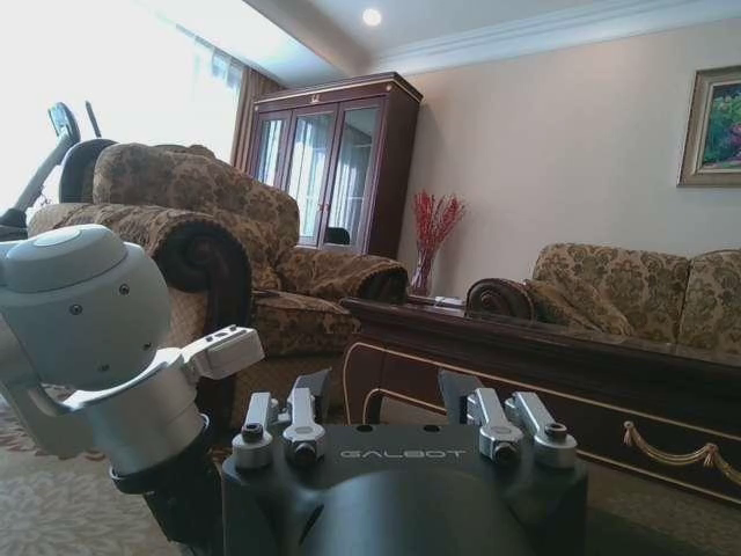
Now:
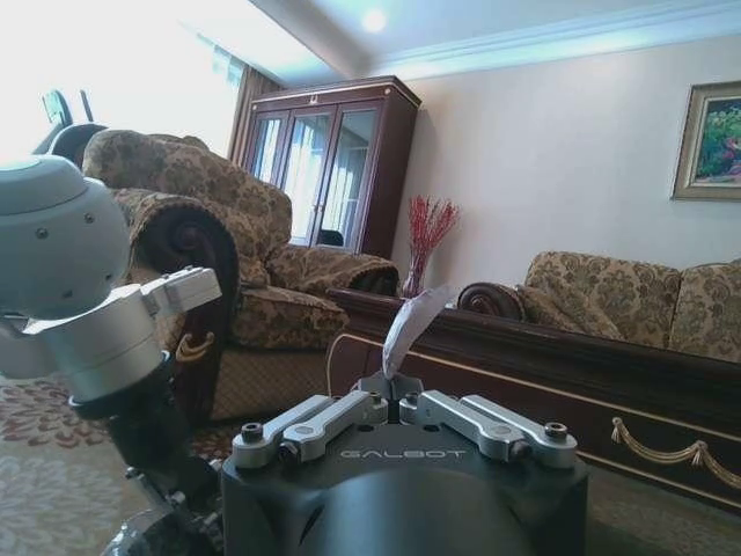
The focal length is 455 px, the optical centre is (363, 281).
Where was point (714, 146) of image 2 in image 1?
[721, 131]
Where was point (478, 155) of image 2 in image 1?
[482, 149]
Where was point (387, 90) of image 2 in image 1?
[388, 87]
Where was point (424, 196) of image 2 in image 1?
[429, 192]
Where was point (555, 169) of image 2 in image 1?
[559, 160]
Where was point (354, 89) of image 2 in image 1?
[355, 87]
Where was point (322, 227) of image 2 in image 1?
[328, 225]
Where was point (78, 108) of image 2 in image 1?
[83, 120]
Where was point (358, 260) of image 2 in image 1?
[367, 261]
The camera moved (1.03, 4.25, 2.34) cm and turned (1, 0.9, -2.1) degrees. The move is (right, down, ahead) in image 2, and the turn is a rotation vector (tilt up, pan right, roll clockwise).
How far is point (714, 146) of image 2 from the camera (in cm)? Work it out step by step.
Same point in image 1: (721, 131)
Lens distortion: small
Corrected for the turn = (721, 131) rotated by (-1, -0.9, 2.1) degrees = (713, 154)
Parallax in y = 154 - 146 = 8 px, too small to triangulate
Estimated depth: about 243.5 cm
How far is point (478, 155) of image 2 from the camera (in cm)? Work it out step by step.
Same point in image 1: (482, 149)
Lens distortion: small
Corrected for the turn = (482, 149) rotated by (-1, -0.9, 2.1) degrees = (478, 162)
Parallax in y = 162 - 155 = 7 px, too small to triangulate
Estimated depth: about 323.9 cm
